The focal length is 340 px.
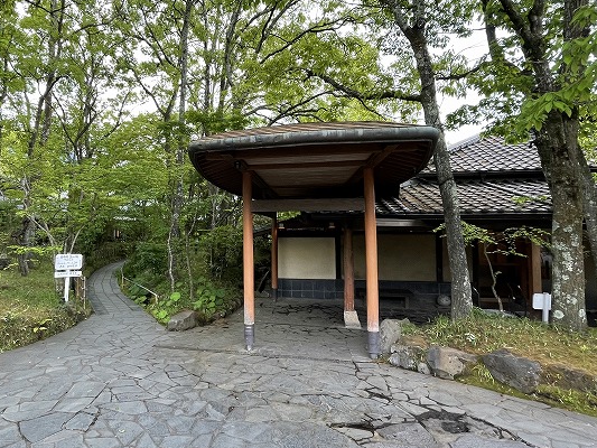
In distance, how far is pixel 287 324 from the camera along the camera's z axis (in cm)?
712

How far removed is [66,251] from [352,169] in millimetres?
5974

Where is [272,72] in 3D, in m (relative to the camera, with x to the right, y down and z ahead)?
(-0.83, -4.39, 9.49)

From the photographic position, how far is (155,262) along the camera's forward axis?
1079cm

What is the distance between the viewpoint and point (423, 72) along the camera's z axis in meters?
5.96

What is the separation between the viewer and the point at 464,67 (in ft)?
25.1

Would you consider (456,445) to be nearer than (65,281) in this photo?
Yes

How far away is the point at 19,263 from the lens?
29.7 ft

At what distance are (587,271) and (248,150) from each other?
8598 millimetres

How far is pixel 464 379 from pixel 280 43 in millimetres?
11079

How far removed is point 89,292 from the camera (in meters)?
9.64

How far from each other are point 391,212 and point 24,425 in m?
7.19

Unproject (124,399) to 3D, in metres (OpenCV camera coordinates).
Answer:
(-1.95, 1.94, 3.53)

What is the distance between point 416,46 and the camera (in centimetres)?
596

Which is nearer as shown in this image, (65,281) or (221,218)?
(65,281)

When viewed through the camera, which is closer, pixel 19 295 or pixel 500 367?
pixel 500 367

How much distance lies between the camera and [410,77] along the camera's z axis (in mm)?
8184

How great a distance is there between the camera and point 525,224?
320 inches

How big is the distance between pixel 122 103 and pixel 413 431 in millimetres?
16683

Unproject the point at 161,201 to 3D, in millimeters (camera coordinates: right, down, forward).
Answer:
(-3614, -608, 8235)

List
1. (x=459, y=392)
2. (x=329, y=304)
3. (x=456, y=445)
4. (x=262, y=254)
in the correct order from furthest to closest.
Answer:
(x=262, y=254) > (x=329, y=304) > (x=459, y=392) > (x=456, y=445)

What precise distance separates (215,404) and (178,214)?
5422 millimetres

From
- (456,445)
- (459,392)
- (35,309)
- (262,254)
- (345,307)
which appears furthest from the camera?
(262,254)
